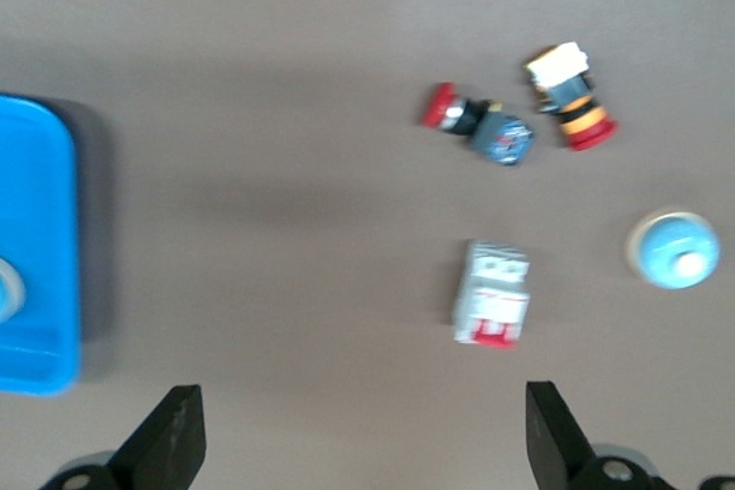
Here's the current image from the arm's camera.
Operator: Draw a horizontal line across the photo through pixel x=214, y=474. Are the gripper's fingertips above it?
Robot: Yes.
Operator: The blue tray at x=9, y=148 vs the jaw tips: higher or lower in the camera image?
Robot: The blue tray at x=9, y=148 is higher in the camera image.
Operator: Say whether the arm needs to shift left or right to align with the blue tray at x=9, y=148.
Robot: I'm going with left.
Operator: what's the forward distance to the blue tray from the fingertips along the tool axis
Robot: I'd say 29.6cm.
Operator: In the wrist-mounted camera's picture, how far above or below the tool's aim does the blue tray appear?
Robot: Around 6.4cm up, I think.
